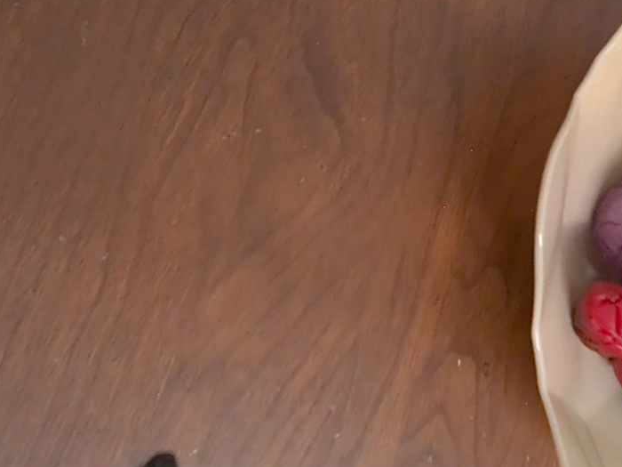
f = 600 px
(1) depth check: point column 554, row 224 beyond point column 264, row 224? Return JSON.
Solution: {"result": false}
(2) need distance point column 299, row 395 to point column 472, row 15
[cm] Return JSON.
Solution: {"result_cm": 15.1}
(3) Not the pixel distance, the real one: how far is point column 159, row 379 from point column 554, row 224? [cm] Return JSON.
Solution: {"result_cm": 13.4}
